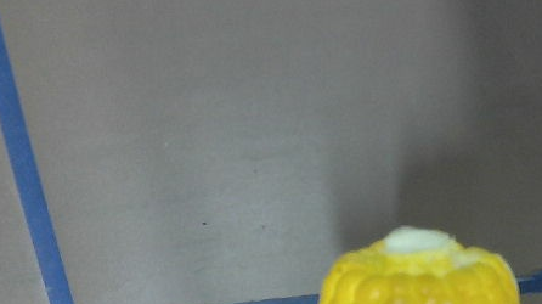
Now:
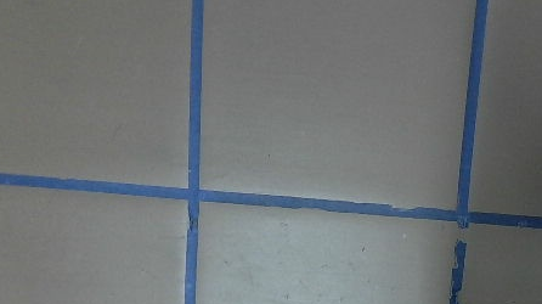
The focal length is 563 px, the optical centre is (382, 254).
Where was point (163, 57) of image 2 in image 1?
out of view
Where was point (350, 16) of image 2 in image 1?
out of view
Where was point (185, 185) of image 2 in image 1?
out of view
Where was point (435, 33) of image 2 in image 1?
out of view
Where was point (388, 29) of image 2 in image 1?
out of view
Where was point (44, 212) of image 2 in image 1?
out of view
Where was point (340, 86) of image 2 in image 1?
[329, 42]
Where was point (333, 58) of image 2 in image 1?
out of view
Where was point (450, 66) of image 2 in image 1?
out of view
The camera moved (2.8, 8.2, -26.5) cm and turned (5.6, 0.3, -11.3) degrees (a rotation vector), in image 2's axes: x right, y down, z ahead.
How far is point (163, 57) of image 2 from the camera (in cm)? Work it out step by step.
Match in image 1: out of view, so can't triangulate
Estimated depth: about 48.1 cm
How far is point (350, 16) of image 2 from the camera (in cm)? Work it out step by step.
Match in image 1: out of view, so can't triangulate
Estimated depth: about 47.2 cm
